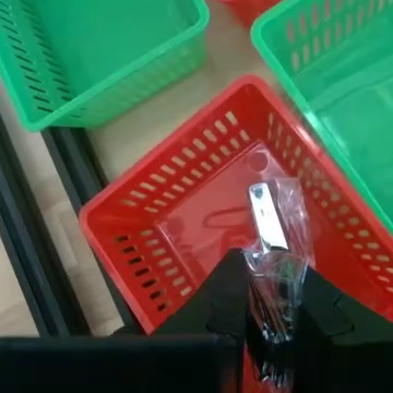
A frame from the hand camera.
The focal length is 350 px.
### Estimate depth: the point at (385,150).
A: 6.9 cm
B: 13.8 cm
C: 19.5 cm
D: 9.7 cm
C

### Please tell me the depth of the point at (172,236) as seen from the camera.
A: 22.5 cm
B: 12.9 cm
A

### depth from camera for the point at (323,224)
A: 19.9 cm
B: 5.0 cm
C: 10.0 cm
A

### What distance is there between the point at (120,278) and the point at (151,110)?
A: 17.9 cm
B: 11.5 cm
B

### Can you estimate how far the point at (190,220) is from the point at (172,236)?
1.5 cm.

